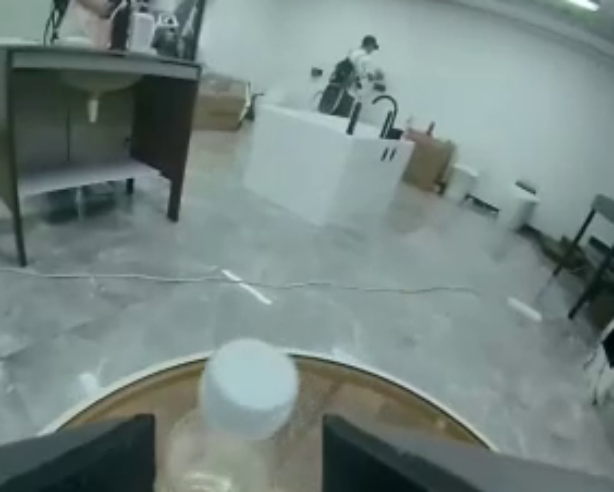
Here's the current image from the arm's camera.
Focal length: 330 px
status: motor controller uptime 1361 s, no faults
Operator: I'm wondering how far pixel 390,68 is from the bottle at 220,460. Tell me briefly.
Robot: Measured point to point, the bottle at 220,460 and pixel 390,68 are 5.06 metres apart.
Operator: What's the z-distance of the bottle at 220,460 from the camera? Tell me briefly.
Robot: From where the picture was taken, the bottle at 220,460 is about 0.13 metres away.
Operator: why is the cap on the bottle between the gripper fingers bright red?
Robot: it isn't red, that cap is white.
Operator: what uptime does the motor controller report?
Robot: it reports an uptime of 1361 s.
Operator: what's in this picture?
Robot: a gripper is by a white-capped bottle on a round wooden surface, in a room with a grey floor, a desk-like table, a big white counter and someone in a dark cap at the back.
